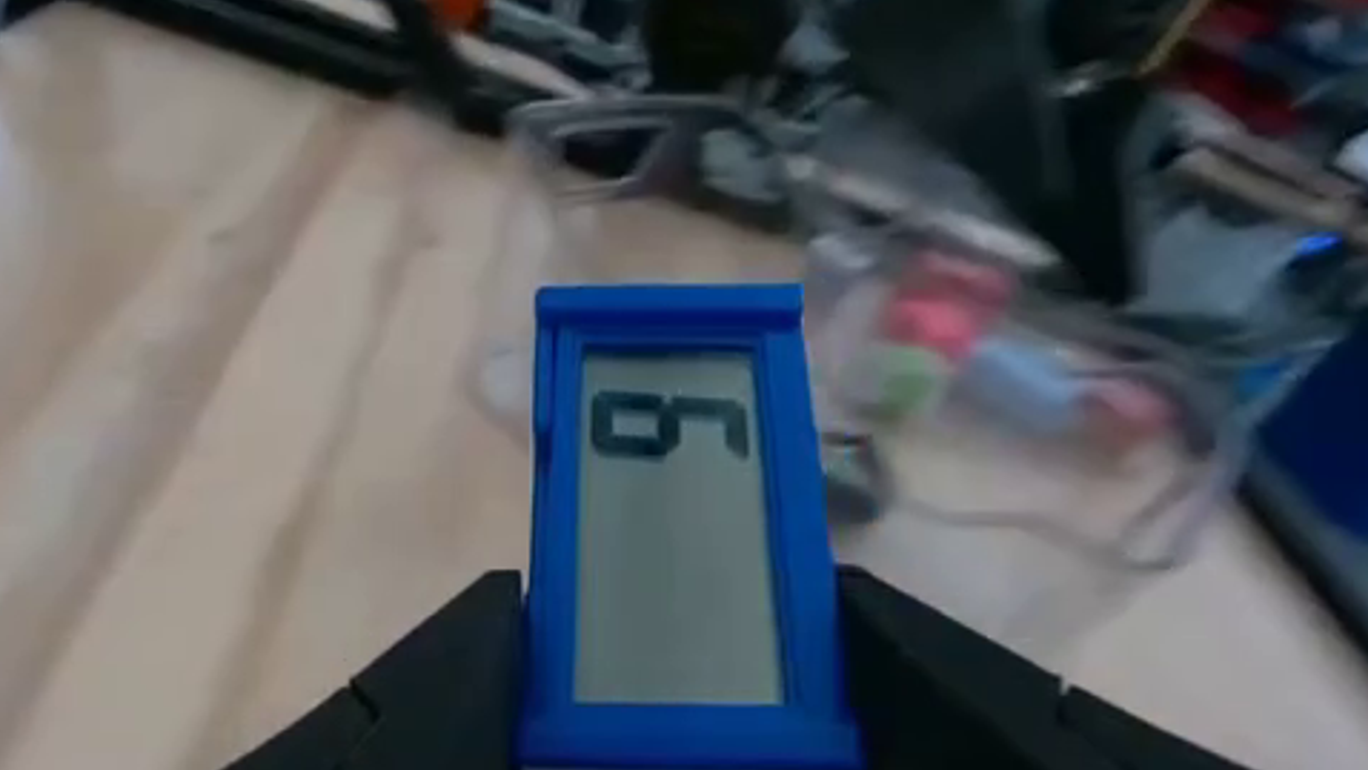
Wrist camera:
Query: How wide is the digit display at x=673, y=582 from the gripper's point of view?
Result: 2.0 centimeters
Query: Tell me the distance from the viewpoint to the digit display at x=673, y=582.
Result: 9.5 centimeters
